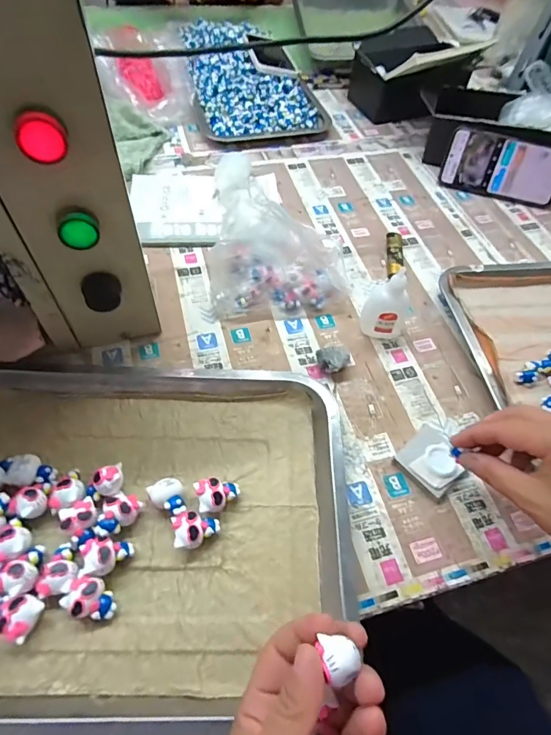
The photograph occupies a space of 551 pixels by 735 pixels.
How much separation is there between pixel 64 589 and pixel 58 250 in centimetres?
24.8

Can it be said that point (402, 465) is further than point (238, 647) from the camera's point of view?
Yes

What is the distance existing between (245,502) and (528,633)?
935 millimetres

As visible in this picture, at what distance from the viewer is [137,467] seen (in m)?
0.35

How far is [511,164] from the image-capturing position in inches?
22.86

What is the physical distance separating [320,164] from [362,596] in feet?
1.87

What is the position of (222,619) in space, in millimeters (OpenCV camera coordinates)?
(-38, 180, 296)

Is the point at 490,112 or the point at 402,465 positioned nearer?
the point at 402,465

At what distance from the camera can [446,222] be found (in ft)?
1.88

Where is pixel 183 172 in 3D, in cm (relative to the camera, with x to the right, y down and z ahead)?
(-13.1, -27.8, 59.1)

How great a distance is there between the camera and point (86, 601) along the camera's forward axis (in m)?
0.28

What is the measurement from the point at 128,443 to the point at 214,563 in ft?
0.41

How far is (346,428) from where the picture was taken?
0.39 m

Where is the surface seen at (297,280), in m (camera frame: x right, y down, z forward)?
(0.025, -0.097, 0.465)

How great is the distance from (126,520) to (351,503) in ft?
0.59

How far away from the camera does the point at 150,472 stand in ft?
1.15

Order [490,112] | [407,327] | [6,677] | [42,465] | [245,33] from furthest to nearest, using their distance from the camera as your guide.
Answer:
[245,33]
[490,112]
[407,327]
[42,465]
[6,677]

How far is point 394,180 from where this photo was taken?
2.023 ft

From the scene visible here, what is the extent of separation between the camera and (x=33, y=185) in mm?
280

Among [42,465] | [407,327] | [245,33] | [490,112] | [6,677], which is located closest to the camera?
[6,677]

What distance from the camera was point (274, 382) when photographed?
0.39 metres

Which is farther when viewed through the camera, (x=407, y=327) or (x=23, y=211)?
(x=407, y=327)

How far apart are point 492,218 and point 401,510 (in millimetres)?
444
